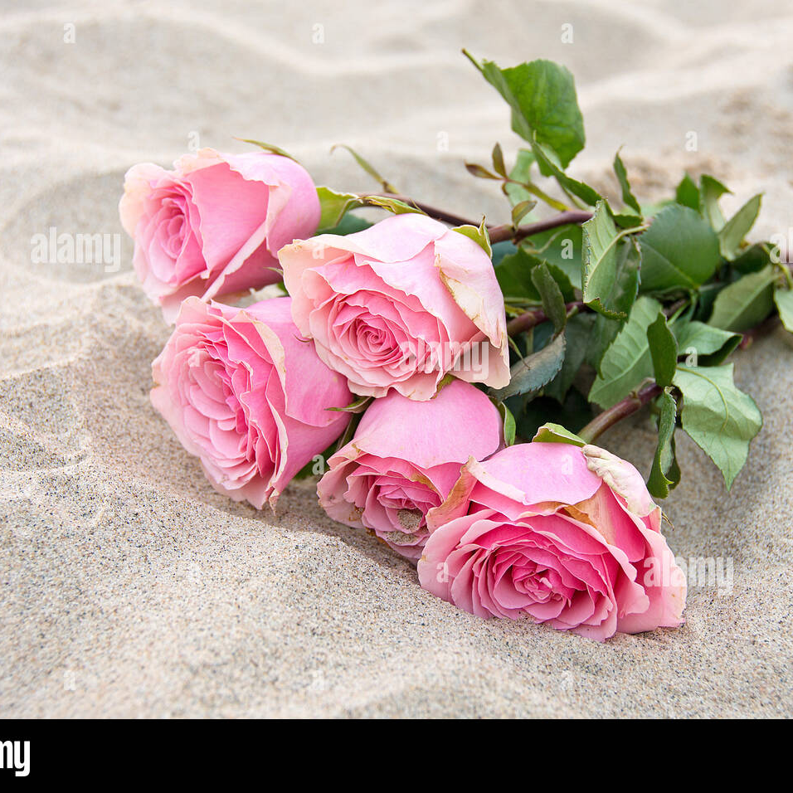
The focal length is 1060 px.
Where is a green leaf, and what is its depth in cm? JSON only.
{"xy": [717, 415], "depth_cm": 31.5}
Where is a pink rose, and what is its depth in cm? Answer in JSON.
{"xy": [554, 544], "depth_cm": 27.1}
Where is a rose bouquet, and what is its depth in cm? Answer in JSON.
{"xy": [471, 356], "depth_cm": 29.3}
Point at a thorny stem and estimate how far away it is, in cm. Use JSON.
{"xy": [585, 215], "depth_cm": 35.5}
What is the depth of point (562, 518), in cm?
26.9
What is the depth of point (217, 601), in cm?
27.4
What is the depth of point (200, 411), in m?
0.306
